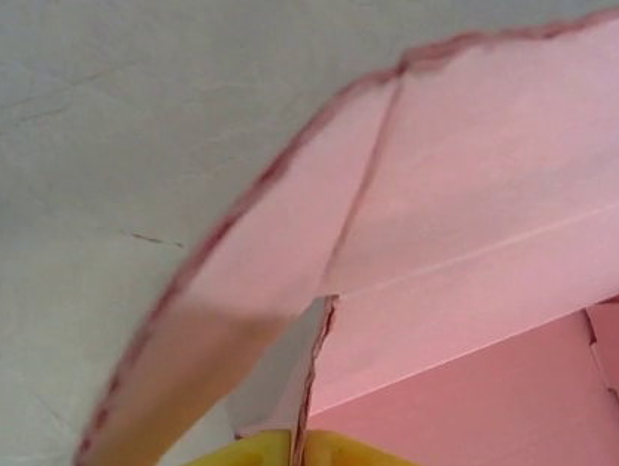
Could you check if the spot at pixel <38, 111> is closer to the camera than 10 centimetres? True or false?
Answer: False.
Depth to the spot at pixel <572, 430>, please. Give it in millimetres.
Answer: ~229 millimetres.
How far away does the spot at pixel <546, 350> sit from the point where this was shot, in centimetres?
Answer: ~22.9 centimetres.
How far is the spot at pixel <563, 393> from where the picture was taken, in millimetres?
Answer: ~229 millimetres.
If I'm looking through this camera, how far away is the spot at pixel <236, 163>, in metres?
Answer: ~0.207 metres.
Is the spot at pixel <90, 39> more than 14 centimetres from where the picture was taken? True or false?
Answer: True.
